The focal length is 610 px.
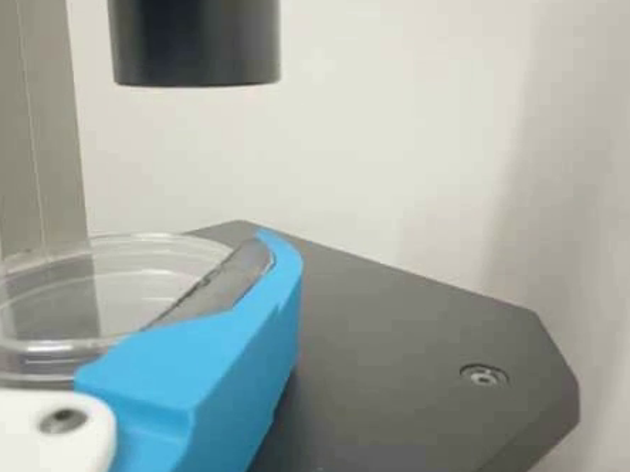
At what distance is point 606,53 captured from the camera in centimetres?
28.4

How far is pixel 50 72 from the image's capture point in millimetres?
242

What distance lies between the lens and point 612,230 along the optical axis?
0.992 feet

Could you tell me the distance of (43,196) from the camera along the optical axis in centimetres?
25.2

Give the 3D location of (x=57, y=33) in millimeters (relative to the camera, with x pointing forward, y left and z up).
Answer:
(239, 103, 81)

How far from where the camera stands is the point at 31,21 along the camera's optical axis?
232 millimetres

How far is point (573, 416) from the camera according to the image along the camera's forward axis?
6.65 inches

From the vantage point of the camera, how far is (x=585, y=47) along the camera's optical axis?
29.0 cm

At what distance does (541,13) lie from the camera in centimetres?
29.8

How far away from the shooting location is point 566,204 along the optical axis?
31.6 cm

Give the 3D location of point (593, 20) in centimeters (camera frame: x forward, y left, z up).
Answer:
(28.5, -12.7, 9.9)
